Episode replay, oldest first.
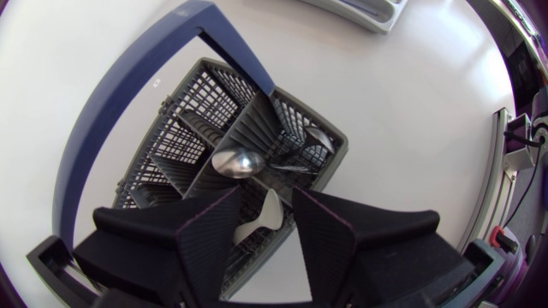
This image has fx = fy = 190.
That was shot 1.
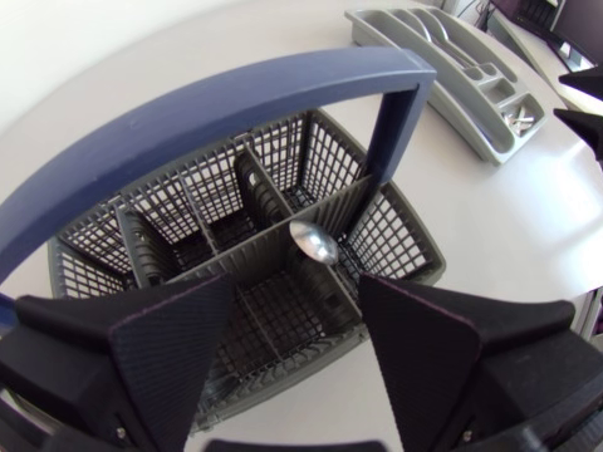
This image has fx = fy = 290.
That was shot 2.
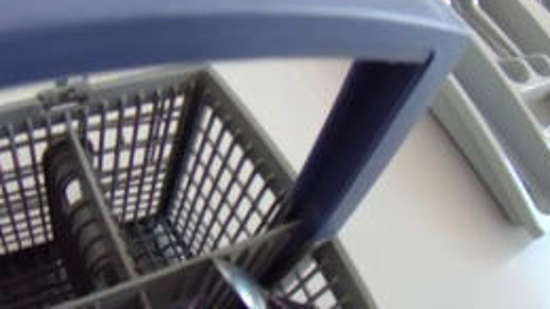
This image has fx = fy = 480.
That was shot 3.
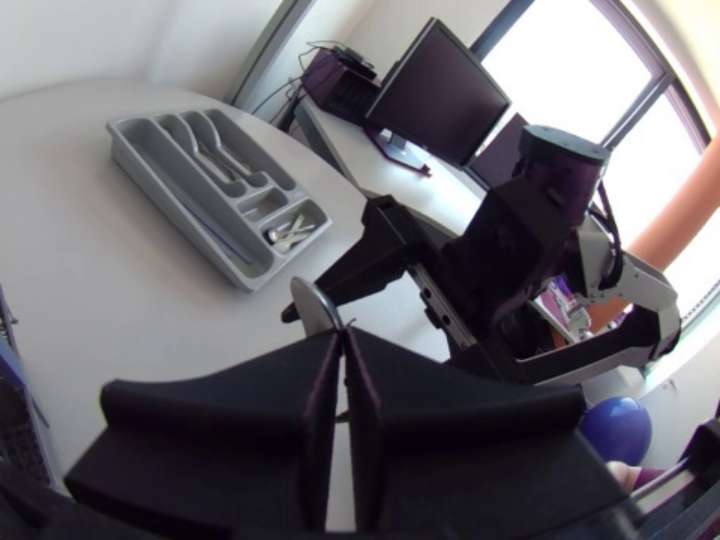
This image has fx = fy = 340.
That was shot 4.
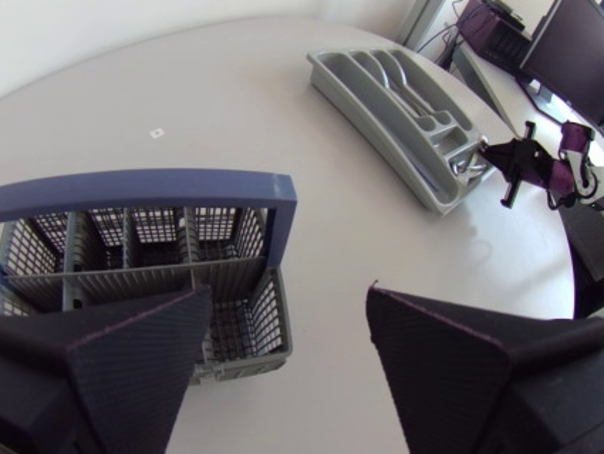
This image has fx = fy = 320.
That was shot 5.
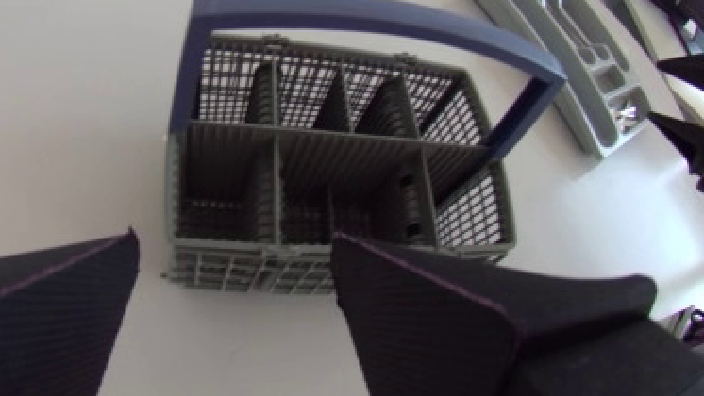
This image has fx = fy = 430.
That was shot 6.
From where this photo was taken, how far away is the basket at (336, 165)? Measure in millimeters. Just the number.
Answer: 298
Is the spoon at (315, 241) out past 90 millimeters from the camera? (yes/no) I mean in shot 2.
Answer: yes
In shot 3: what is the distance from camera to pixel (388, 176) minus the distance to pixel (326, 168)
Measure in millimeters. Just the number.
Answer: 216
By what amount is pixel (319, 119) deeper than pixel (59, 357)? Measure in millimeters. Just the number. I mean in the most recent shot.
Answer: 268
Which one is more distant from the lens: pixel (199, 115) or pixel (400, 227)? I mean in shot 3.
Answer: pixel (400, 227)
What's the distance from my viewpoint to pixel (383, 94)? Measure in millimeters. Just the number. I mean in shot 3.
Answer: 103
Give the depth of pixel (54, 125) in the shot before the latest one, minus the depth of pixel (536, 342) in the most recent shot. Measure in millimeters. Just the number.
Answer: 311
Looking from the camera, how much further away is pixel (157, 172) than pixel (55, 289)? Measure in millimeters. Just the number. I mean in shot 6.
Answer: 273
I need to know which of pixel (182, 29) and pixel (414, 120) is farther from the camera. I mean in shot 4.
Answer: pixel (414, 120)
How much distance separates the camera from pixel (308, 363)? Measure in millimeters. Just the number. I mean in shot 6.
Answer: 313
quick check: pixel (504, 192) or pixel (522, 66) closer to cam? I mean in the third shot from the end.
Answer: pixel (504, 192)
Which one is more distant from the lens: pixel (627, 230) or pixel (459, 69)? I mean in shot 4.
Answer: pixel (627, 230)
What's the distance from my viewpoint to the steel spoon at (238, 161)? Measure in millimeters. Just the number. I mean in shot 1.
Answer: 137
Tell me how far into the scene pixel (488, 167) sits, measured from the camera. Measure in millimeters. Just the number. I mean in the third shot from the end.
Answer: 1548
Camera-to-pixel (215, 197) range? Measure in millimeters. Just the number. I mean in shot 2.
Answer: 233
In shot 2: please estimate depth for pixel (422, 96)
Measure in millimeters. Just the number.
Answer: 101
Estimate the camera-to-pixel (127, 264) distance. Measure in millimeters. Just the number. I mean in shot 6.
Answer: 92
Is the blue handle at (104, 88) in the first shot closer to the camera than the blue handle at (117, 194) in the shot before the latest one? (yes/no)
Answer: yes
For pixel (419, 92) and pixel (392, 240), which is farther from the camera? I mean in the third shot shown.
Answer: pixel (392, 240)
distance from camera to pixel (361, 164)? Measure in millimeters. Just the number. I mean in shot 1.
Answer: 220
